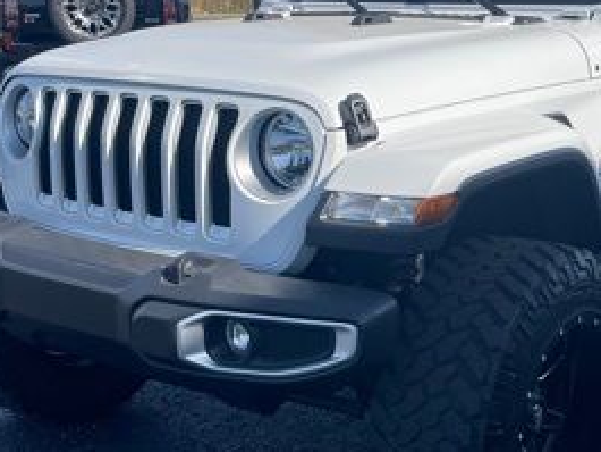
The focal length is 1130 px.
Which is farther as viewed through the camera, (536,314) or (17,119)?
(17,119)

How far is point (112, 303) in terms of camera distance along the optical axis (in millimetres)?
2691

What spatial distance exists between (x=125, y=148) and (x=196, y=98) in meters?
0.31

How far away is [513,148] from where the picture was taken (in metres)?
2.79

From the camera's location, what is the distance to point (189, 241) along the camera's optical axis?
290cm

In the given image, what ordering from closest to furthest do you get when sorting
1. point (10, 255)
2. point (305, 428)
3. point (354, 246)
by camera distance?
point (354, 246) < point (10, 255) < point (305, 428)

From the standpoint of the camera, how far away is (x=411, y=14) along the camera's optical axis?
3.89 metres

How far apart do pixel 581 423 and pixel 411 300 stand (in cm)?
71

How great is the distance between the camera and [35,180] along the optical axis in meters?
3.33

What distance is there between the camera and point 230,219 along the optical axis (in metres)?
2.81

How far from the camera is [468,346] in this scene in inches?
103

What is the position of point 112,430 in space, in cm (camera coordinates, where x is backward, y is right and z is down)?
(-405, -66, 72)

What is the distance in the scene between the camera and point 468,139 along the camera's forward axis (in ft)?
9.18

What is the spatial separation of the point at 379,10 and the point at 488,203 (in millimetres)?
1200

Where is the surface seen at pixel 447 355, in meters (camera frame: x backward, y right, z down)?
(-2.63, 0.34, 0.30)

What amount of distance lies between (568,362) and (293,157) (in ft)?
3.15

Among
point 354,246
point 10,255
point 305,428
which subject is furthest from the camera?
point 305,428

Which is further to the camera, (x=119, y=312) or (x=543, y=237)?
(x=543, y=237)

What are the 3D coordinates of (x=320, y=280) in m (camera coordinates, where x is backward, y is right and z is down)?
(-2.74, 0.05, 0.13)

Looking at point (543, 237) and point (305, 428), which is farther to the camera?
point (305, 428)

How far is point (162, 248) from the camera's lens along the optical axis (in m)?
2.96

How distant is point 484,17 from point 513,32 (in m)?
0.31

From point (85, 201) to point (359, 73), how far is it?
85 centimetres
